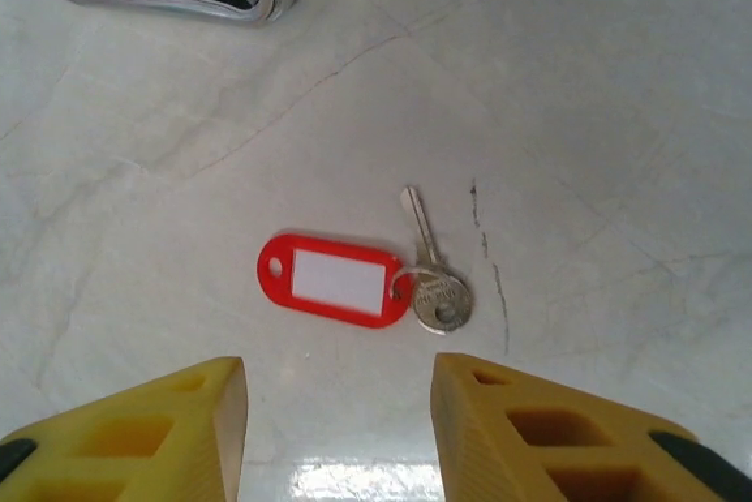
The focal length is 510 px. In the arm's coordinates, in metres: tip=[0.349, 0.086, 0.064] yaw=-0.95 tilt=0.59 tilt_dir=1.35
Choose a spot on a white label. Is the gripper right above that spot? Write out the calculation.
White label: pixel (335, 280)
Where the gripper would land: (414, 312)
Error right in the image ~ -0.023 m
Error up in the image ~ 0.007 m
Image right, in the arm's axes = (cos(yaw), sin(yaw)) = (cos(-0.95), sin(-0.95)) = (0.582, -0.813)
Image up, in the arm's axes = (-sin(yaw), cos(yaw)) = (0.813, 0.582)
Move = error right * image right + error up * image up = -0.023 * (0.582, -0.813) + 0.007 * (0.813, 0.582) = (-0.008, 0.023) m
Target = tip + move = (0.349, 0.086) + (-0.008, 0.023) = (0.341, 0.109) m
Length of the move = sqrt((-0.008)**2 + 0.023**2) = 0.024 m
Lined up (within 0.02 m)? 0.024 >= 0.02, so no
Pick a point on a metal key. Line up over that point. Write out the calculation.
Metal key: pixel (437, 291)
Where the gripper would land: (414, 312)
Error right in the image ~ 0.007 m
Error up in the image ~ 0.006 m
Image right, in the arm's axes = (cos(yaw), sin(yaw)) = (cos(-0.95), sin(-0.95)) = (0.582, -0.813)
Image up, in the arm's axes = (-sin(yaw), cos(yaw)) = (0.813, 0.582)
Move = error right * image right + error up * image up = 0.007 * (0.582, -0.813) + 0.006 * (0.813, 0.582) = (0.009, -0.002) m
Target = tip + move = (0.349, 0.086) + (0.009, -0.002) = (0.358, 0.084) m
Length of the move = sqrt(0.009**2 + (-0.002)**2) = 0.009 m
Lined up already (within 0.02 m)? 0.009 < 0.02, so yes
